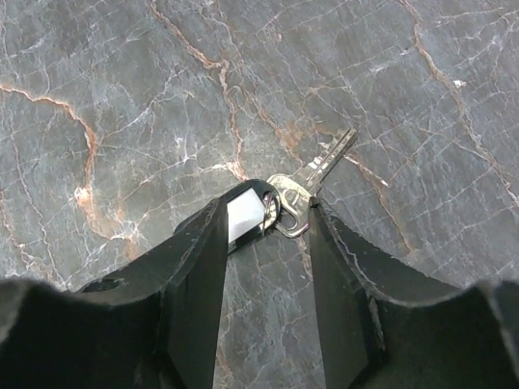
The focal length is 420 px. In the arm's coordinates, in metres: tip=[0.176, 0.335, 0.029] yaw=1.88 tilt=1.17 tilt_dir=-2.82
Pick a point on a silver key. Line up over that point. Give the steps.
Silver key: pixel (298, 189)
Where the gripper would land: (269, 213)
Gap right in the image ~ 0.013 m
Gap up in the image ~ 0.010 m
Image right, in the arm's axes = (cos(yaw), sin(yaw)) = (cos(1.88), sin(1.88)) = (-0.304, 0.953)
Image up, in the arm's axes = (-sin(yaw), cos(yaw)) = (-0.953, -0.304)
Move = gap right * image right + gap up * image up = 0.013 * (-0.304, 0.953) + 0.010 * (-0.953, -0.304) = (-0.013, 0.009) m
New position = tip + move = (0.176, 0.335) + (-0.013, 0.009) = (0.163, 0.344) m
Length of the move = sqrt((-0.013)**2 + 0.009**2) = 0.016 m
Lined up before the move (within 0.02 m)? 0.016 < 0.02, so yes
